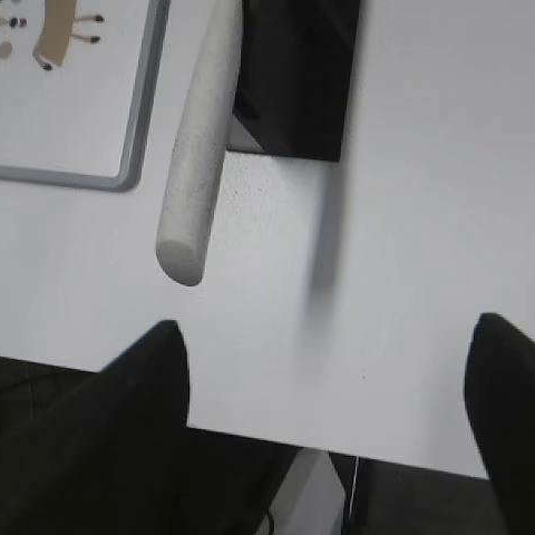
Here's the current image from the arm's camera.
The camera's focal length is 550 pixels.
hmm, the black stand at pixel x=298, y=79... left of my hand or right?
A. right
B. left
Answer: B. left
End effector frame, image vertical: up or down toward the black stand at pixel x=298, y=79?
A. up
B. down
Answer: A. up
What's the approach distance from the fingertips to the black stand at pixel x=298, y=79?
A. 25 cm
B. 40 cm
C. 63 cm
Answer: A. 25 cm
